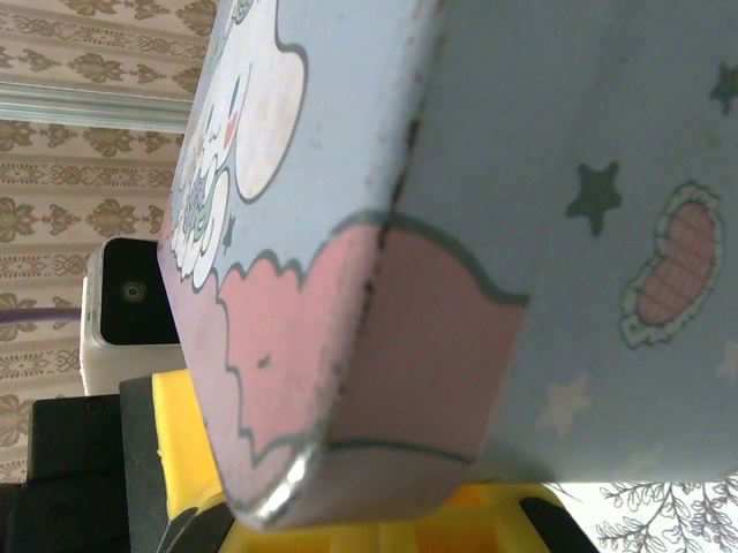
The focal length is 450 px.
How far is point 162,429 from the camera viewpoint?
106mm

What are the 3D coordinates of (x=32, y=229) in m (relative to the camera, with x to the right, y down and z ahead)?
(-0.502, -0.069, 0.658)

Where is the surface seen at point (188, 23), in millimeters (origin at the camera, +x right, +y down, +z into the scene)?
(-245, -336, 593)

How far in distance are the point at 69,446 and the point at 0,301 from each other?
0.652 metres

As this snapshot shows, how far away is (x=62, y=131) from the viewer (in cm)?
70.0

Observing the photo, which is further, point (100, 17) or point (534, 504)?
point (100, 17)

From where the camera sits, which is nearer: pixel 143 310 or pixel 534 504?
pixel 534 504

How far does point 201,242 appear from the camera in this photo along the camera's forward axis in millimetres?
83

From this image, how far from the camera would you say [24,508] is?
12.5cm

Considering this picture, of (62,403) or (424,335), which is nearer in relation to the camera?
(424,335)

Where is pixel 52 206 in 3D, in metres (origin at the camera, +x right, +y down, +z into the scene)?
(-0.485, -0.105, 0.675)

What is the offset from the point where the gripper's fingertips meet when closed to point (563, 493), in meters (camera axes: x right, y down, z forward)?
(0.058, 0.032, 0.045)

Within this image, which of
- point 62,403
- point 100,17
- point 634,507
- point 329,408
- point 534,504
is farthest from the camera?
point 100,17

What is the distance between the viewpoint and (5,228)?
64.4cm

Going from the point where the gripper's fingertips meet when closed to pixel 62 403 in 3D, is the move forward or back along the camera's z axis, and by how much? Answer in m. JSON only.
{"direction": "forward", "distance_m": 0.047}

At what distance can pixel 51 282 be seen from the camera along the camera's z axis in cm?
65.5

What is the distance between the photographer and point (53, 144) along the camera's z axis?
0.691m

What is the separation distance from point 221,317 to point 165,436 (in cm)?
6.0

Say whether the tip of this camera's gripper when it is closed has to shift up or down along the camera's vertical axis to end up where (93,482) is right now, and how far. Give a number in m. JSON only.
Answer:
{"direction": "down", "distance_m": 0.027}

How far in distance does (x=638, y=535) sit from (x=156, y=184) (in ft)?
2.599

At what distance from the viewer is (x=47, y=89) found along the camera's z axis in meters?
0.670

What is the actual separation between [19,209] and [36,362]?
227 mm

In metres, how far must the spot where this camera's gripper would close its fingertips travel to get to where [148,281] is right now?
0.122

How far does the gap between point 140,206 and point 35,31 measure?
0.260m

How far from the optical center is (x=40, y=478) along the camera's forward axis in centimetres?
12.9

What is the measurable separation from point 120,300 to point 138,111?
69.4 cm

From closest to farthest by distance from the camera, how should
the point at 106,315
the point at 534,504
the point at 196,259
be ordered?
the point at 534,504
the point at 196,259
the point at 106,315
